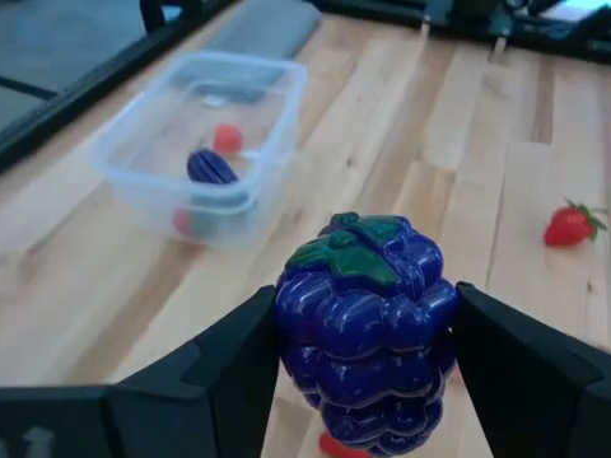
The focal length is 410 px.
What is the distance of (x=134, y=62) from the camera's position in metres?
0.523

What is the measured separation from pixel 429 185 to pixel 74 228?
0.319 m

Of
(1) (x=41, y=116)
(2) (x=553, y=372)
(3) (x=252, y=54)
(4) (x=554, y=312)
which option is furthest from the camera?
(3) (x=252, y=54)

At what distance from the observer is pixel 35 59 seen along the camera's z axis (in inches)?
92.78

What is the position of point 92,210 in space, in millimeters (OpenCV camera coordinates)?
(-188, -16, 372)

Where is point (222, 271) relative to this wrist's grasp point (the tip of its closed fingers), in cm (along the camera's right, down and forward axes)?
(-8.1, 1.3, 21.9)

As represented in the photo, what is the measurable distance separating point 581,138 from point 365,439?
18.57 inches

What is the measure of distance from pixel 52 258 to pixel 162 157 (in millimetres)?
139

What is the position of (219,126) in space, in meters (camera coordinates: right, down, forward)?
(-0.084, -0.101, 0.411)

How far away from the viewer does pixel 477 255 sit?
1.091ft

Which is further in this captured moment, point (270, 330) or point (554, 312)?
point (554, 312)

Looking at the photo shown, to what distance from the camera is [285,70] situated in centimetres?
36.7

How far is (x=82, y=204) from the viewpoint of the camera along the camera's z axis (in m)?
0.377

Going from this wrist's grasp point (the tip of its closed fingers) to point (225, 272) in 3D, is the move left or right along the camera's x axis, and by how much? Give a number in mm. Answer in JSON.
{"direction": "left", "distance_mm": 77}

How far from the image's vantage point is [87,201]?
380mm

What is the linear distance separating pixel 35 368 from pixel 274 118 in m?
0.316

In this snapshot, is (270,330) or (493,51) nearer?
(270,330)

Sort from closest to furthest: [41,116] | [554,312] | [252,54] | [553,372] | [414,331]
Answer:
[553,372]
[414,331]
[554,312]
[41,116]
[252,54]

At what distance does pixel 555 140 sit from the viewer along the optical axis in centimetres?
43.0

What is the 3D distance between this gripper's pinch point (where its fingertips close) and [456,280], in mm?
233

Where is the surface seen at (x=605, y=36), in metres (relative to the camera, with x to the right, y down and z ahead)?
(0.412, -0.265, 0.543)

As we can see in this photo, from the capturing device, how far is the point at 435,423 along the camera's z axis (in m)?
0.094

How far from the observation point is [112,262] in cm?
33.5

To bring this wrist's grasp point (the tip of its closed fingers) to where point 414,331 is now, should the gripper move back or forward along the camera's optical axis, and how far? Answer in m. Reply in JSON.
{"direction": "back", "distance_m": 0.027}

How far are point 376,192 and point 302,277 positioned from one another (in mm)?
299

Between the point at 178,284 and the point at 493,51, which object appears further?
the point at 493,51

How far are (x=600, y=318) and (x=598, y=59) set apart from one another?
42.4 cm
